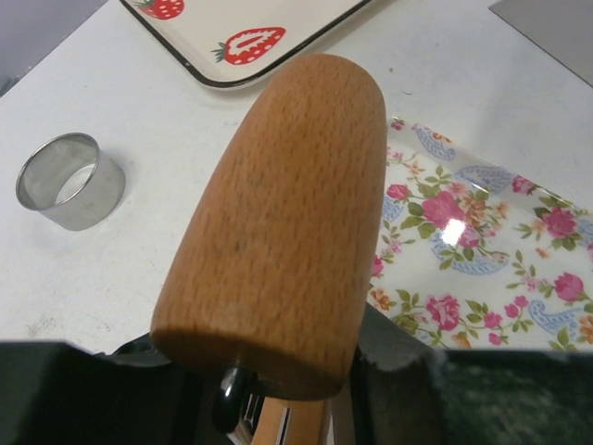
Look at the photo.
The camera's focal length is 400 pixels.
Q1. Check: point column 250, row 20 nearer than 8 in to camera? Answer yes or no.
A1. no

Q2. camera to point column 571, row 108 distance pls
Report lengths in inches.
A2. 10.3 in

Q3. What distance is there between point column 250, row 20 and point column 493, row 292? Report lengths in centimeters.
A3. 32.3 cm

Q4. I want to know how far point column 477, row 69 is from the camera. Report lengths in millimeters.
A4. 296 mm

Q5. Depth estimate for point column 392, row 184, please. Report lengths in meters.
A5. 0.266 m

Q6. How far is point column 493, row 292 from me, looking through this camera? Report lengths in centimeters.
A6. 21.8 cm

